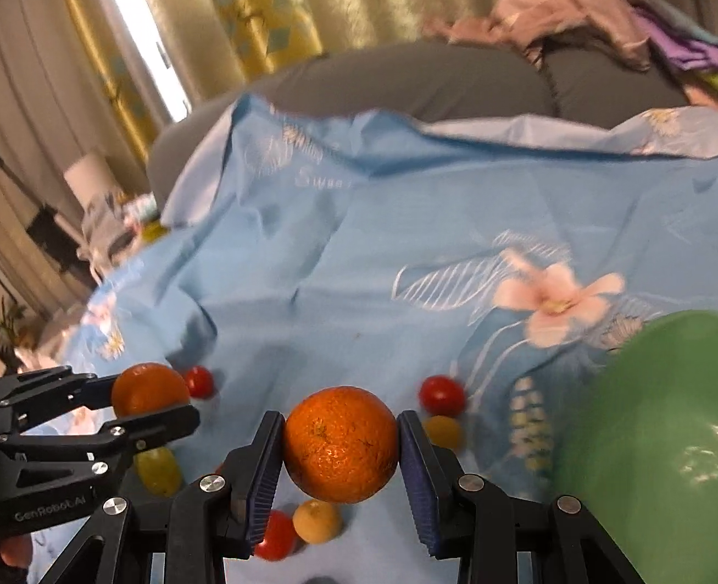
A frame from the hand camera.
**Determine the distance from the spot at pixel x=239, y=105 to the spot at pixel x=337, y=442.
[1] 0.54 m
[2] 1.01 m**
1

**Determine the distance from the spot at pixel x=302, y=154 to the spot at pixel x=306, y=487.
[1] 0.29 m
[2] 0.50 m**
2

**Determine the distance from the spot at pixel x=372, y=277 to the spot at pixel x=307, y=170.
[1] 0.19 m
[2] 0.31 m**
2

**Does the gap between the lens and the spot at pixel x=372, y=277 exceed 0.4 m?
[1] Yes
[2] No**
2

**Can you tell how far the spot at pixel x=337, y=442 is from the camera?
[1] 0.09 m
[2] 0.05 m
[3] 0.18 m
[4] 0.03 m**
1

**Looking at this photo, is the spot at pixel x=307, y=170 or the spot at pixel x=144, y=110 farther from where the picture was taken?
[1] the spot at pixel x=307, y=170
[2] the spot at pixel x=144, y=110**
2

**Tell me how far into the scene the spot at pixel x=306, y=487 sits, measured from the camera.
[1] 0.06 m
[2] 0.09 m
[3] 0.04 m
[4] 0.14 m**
2

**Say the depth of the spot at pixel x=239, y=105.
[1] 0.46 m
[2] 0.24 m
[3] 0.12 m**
1

